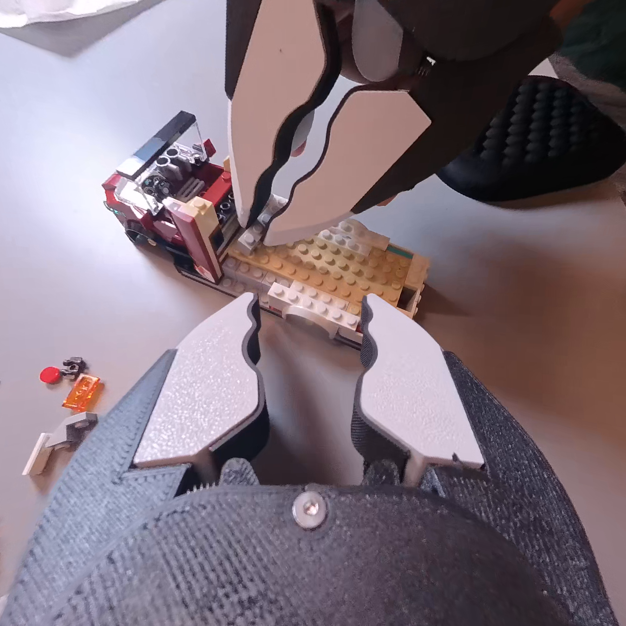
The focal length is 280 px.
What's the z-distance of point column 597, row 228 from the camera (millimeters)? Close to 220 millimeters.
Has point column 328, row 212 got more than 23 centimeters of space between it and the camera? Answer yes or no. No
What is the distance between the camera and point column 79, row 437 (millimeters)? Estimated at 129 millimeters.
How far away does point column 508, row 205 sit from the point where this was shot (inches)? Somewhere near 9 inches.
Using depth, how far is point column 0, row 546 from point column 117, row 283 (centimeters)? Around 12 centimeters, point to point.
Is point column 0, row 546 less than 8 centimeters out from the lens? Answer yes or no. No
